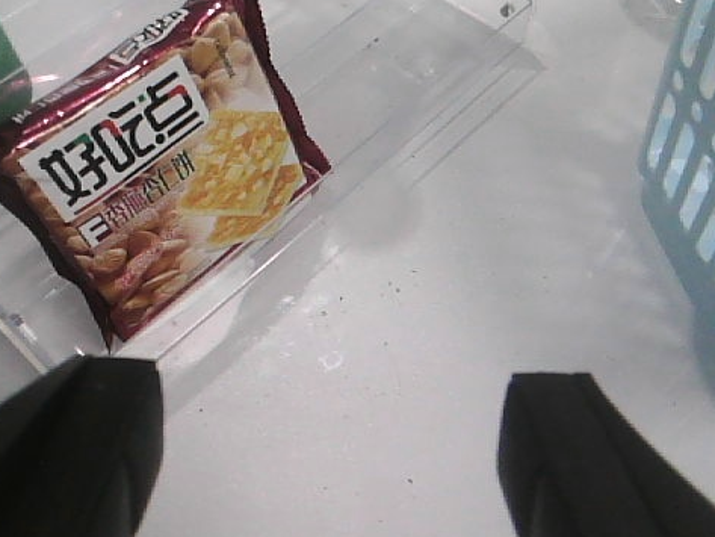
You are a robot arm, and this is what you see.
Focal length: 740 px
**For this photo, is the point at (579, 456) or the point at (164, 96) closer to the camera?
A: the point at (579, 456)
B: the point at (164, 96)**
A

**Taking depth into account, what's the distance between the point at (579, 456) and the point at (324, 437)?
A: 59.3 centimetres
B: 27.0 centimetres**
B

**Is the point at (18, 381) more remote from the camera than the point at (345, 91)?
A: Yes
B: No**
B

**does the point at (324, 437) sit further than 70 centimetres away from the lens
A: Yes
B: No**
B

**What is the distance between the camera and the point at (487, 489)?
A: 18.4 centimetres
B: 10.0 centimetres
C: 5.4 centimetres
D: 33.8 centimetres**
D

